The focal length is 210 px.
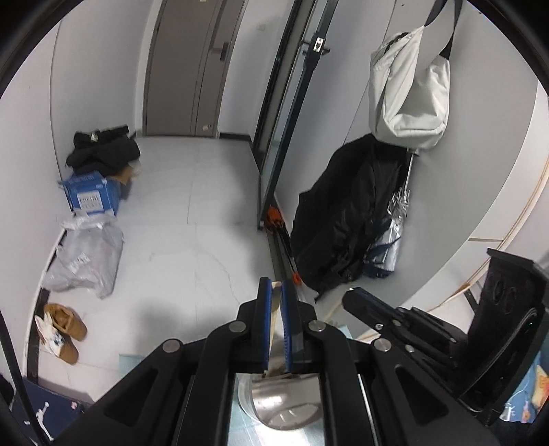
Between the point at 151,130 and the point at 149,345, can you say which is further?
the point at 151,130

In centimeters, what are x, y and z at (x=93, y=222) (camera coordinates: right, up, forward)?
(-86.9, 5.7, 74.3)

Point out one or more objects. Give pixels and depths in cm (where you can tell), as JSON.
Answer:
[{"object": "pale wooden utensil", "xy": [273, 319]}, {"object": "blue box", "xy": [91, 197]}, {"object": "black coat", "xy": [343, 213], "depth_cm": 43.7}, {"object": "grey bag", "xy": [86, 254]}, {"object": "shiny steel holder", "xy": [285, 401]}, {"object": "pale blue mat", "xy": [127, 364], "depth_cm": 23.0}]

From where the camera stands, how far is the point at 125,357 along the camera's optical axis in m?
0.238

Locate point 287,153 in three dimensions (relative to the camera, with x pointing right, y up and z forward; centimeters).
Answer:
(7.1, 44.1, 110.3)

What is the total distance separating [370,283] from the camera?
1.814 ft

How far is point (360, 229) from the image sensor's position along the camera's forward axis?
1.492 feet

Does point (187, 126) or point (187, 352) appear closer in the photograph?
point (187, 352)

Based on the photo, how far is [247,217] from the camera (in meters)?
1.229

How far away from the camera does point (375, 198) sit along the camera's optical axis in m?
0.396

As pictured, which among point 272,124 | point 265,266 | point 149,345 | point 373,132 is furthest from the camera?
point 272,124

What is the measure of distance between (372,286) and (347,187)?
0.290m

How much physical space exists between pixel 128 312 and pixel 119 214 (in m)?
0.620

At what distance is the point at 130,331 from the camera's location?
59.0 cm

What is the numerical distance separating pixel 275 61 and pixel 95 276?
77.68 inches

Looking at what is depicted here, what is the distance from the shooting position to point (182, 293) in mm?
783

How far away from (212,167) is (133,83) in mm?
1260

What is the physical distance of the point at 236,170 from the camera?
5.313 ft
